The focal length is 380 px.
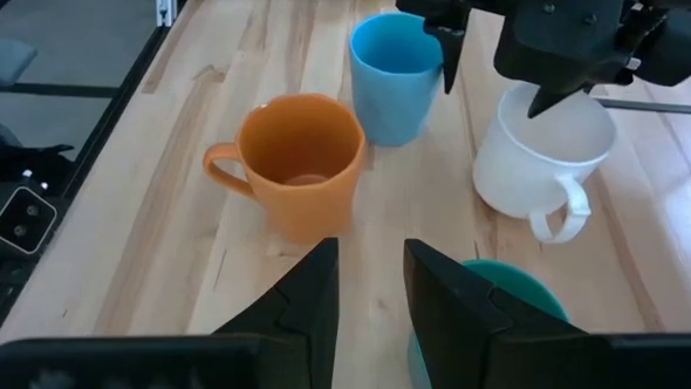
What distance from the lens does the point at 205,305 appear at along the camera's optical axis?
292mm

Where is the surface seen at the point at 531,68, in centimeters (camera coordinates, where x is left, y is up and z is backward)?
(-9.7, 6.6, -19.6)

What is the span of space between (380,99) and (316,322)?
28.5 centimetres

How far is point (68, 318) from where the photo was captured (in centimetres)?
28.5

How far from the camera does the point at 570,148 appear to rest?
0.293 metres

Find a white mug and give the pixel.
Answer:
(542, 164)

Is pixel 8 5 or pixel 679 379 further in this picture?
pixel 8 5

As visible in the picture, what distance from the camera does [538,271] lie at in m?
0.308

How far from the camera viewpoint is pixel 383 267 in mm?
309

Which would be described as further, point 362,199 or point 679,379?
point 362,199

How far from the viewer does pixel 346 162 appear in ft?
0.976

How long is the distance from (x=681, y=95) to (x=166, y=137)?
56.3cm

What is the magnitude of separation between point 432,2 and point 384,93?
9.0cm

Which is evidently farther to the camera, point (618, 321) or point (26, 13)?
point (26, 13)

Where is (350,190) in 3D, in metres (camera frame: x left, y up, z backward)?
(-0.004, 0.003, -0.274)

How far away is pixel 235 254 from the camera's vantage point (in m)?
0.314

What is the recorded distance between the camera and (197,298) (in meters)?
0.294

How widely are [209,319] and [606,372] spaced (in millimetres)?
288
